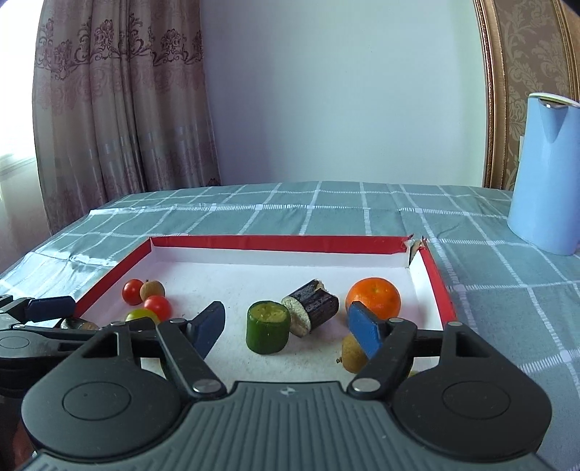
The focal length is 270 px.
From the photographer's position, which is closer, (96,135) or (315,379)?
(315,379)

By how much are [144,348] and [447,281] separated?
0.272 m

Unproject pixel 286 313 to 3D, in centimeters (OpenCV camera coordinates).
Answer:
(-0.1, 5.2, 19.4)

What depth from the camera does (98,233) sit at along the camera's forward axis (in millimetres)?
446

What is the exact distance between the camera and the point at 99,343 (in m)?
0.069

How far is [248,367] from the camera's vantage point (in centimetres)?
18.2

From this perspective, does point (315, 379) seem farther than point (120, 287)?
No

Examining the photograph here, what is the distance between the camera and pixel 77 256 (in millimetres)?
367

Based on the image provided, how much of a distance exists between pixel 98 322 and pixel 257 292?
6.87 inches

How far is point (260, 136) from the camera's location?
46.72 inches

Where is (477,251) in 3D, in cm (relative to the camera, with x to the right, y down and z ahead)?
(24.6, 1.2, 28.9)

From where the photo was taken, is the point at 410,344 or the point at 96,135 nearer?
the point at 410,344

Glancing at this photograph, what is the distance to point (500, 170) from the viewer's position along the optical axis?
0.684 m

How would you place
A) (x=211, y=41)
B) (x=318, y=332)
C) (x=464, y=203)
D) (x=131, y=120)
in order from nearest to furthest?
(x=318, y=332)
(x=464, y=203)
(x=131, y=120)
(x=211, y=41)

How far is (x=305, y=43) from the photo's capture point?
89.6 cm

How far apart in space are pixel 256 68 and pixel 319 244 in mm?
1096

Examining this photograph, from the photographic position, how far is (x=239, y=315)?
23.3cm

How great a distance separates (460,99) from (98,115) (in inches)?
51.60

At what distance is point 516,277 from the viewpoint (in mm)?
230

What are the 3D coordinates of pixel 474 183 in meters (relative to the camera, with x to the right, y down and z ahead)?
(0.720, -0.228, 0.846)

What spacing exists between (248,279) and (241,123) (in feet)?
3.635

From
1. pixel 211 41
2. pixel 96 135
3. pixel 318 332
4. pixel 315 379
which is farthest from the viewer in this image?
pixel 211 41

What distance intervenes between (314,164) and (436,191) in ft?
2.294
